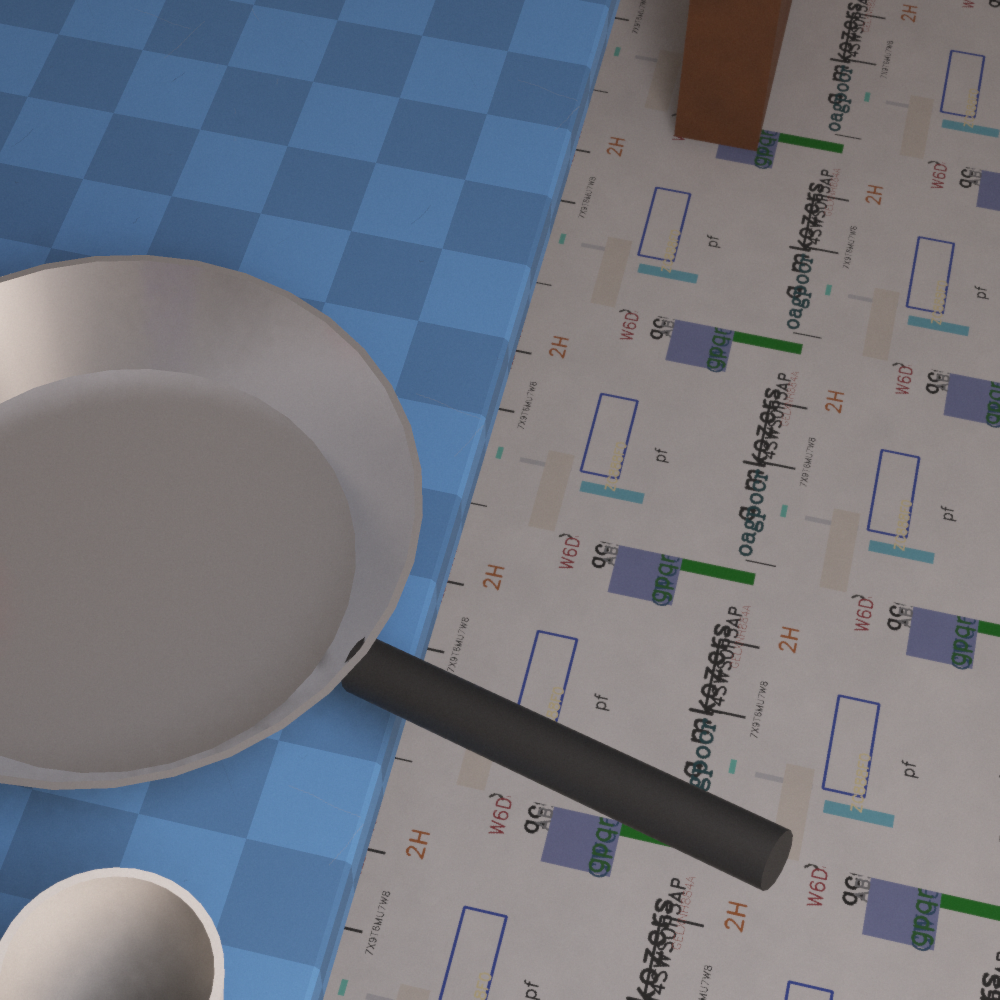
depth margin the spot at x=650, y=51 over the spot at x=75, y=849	1.4 m
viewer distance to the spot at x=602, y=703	1.8 m
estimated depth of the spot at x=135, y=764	0.8 m
